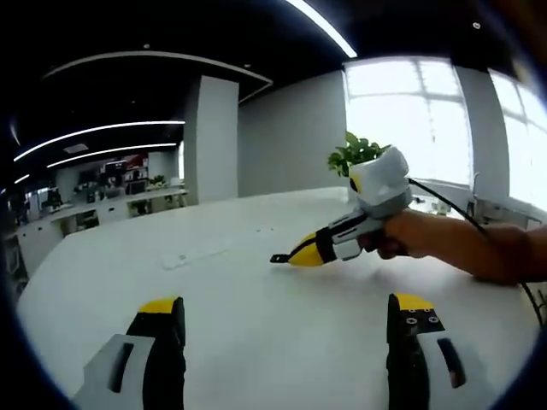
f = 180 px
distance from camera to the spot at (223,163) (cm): 239.9
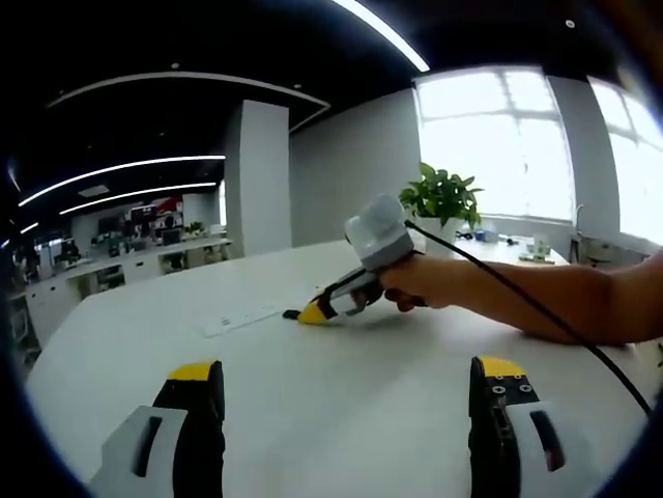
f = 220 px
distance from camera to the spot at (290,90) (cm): 213.0
